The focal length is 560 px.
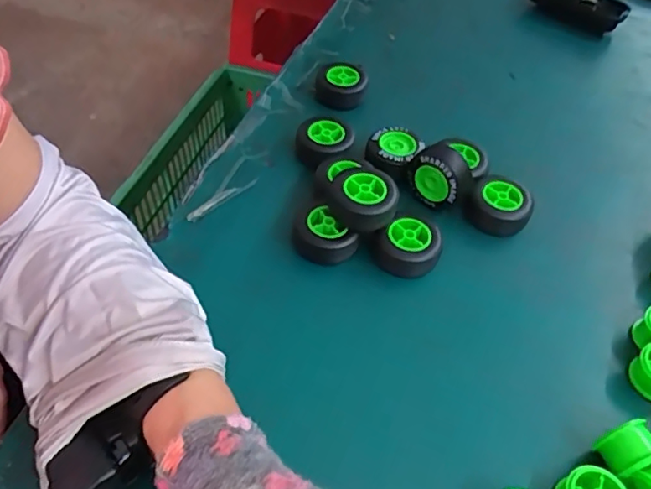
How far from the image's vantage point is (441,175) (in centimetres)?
42.1

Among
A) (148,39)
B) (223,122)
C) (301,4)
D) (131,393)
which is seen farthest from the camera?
(148,39)

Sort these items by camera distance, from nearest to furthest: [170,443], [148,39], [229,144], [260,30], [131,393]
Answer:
[170,443], [131,393], [229,144], [260,30], [148,39]

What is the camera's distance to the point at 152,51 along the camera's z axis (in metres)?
1.83

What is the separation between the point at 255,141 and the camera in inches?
19.48

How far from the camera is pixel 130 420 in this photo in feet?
0.87

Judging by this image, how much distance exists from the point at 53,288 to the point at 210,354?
0.10 metres

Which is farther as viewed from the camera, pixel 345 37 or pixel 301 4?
pixel 301 4

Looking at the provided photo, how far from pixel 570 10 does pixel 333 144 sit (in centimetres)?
40.8

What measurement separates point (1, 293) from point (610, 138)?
528mm

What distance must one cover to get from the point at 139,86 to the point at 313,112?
1439mm

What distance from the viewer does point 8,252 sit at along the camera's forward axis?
324mm

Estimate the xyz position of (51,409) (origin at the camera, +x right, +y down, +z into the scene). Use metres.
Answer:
(-0.137, 0.082, 0.279)

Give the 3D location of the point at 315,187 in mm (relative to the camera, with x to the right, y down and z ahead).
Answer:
(-8, -44, 435)

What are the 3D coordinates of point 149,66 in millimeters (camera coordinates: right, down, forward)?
(-568, -574, 1796)

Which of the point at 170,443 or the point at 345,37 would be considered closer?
the point at 170,443

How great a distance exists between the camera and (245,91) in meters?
1.10

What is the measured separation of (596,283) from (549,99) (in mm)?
268

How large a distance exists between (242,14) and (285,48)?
232mm

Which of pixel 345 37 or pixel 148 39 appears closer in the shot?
pixel 345 37

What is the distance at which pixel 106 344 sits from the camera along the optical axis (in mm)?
281

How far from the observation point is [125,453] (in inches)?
10.52

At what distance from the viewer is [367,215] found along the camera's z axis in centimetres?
38.4
